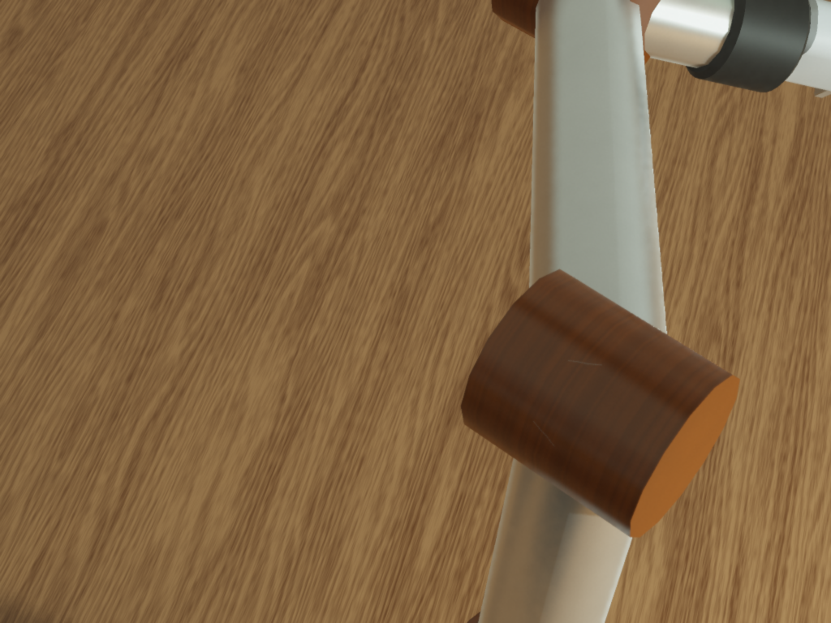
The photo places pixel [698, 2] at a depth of 0.773 meters.
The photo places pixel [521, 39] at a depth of 1.294 meters.
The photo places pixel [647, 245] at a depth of 0.587 meters.
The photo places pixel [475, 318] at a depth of 1.096 meters.
